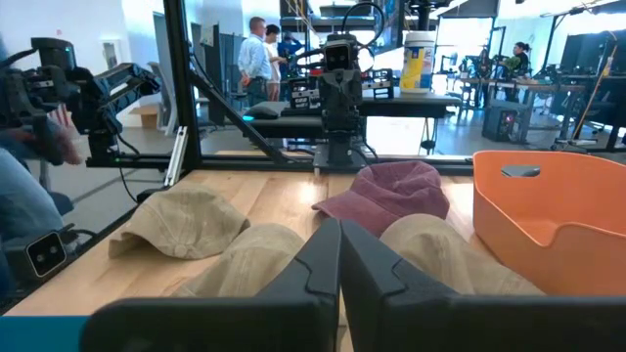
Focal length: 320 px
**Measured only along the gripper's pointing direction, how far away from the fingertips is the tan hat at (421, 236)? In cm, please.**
22.6 cm forward.

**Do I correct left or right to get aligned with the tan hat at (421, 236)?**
Easy: right.

